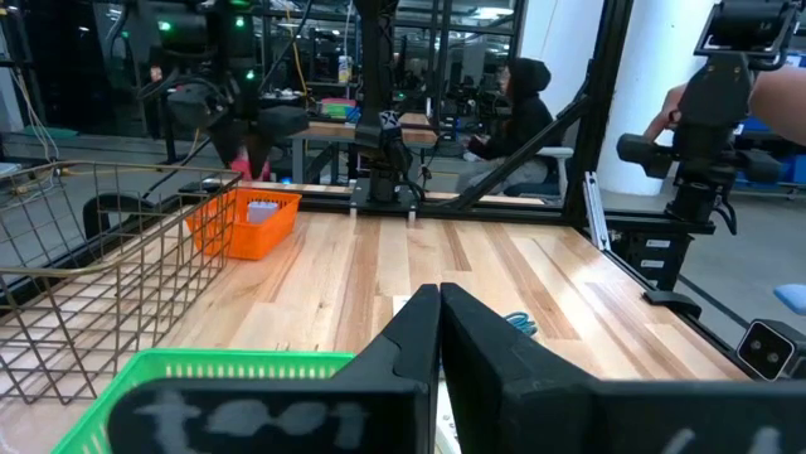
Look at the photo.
For the fingers to line up with the green basket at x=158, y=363, the hand should shift 18 centimeters to the left.
Per the wrist feed, pointing the jaws at the green basket needs a move down.
Counting only the direction the gripper points, the green basket is ahead of the jaw tips by 13 centimeters.
